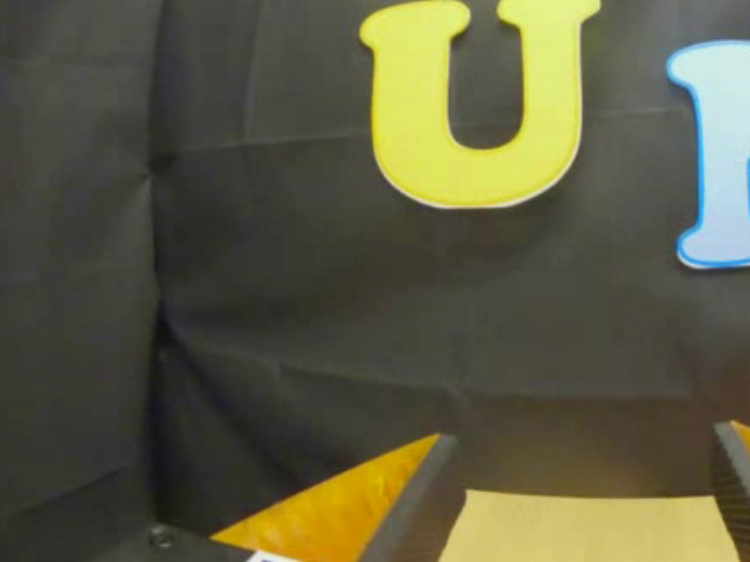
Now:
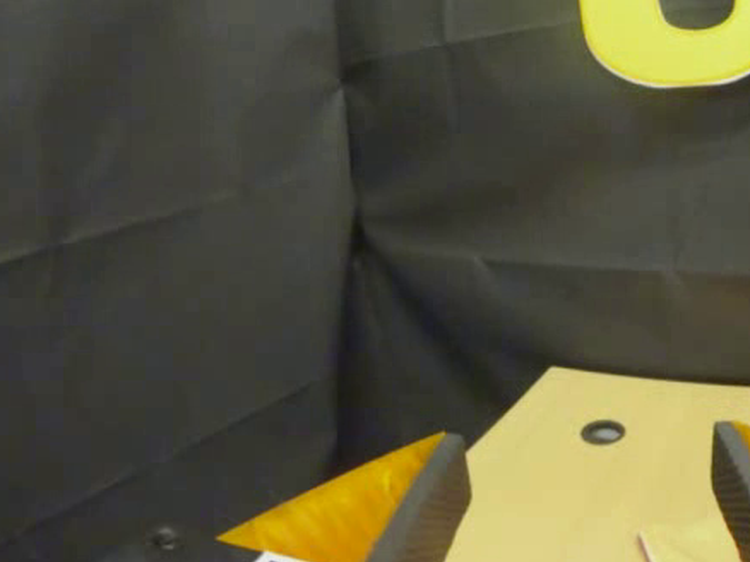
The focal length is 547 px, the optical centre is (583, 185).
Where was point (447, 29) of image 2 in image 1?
[249, 128]
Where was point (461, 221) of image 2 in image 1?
[255, 328]
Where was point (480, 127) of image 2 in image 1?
[272, 234]
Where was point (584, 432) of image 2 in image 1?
hidden
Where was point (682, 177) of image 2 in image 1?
[461, 297]
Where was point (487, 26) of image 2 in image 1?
[284, 129]
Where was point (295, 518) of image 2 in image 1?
on the gripper
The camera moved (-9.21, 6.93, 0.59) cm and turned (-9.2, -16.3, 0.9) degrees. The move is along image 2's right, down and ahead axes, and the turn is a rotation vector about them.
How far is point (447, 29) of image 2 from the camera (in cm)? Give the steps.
Same point in image 1: (249, 128)
Lens distortion: too large to triangulate
Depth ≈ 93.6 cm
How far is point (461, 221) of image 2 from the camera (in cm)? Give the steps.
Same point in image 1: (255, 328)
Lens distortion: too large to triangulate
Depth ≈ 92.4 cm
